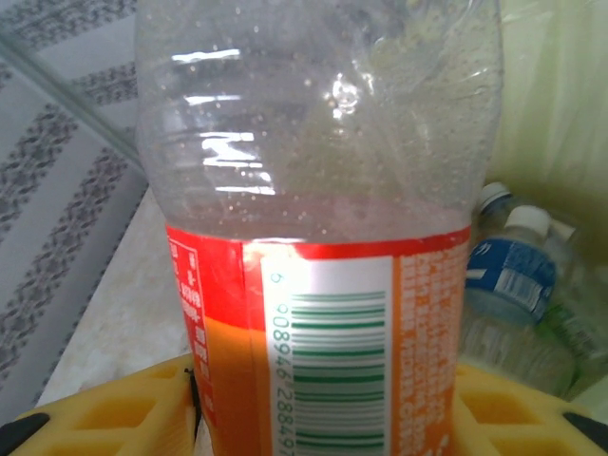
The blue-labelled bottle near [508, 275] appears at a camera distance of 27 cm.
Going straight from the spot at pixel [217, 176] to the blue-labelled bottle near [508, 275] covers 27 cm.
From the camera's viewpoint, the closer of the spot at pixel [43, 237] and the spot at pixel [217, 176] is the spot at pixel [217, 176].
